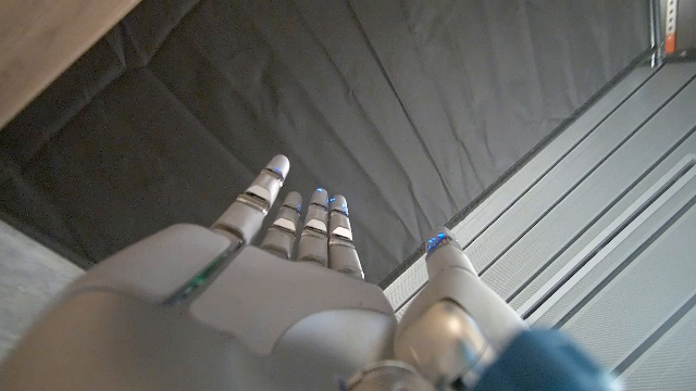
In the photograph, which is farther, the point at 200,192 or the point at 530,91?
the point at 530,91

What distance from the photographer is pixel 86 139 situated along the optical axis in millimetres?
458

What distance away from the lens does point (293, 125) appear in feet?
1.79

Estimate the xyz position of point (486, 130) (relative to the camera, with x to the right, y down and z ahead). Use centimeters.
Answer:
(38.2, -19.2, 69.0)

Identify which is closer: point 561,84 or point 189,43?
point 189,43

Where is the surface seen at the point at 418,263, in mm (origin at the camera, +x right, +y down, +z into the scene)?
(208, 172, 764)

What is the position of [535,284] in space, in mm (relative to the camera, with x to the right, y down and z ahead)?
(904, 364, 1199)

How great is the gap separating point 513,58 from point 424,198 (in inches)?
16.12

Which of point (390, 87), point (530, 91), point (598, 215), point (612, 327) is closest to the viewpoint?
point (390, 87)

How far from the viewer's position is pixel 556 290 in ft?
3.84

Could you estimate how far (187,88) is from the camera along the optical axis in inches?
18.65

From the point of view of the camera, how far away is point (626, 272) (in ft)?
3.72

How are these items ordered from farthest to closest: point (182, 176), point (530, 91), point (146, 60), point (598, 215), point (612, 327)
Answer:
point (598, 215), point (612, 327), point (530, 91), point (182, 176), point (146, 60)

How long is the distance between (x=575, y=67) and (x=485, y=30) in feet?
1.10

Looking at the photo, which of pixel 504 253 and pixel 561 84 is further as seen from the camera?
pixel 504 253

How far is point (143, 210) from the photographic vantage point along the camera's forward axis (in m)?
0.52

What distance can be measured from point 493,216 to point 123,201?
5.264ft

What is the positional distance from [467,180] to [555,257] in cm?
90.6

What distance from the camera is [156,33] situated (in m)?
0.44

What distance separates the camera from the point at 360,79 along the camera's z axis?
0.56 m

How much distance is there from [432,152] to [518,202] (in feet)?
3.47

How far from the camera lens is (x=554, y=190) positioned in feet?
4.47

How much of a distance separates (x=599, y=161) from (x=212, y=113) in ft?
6.01
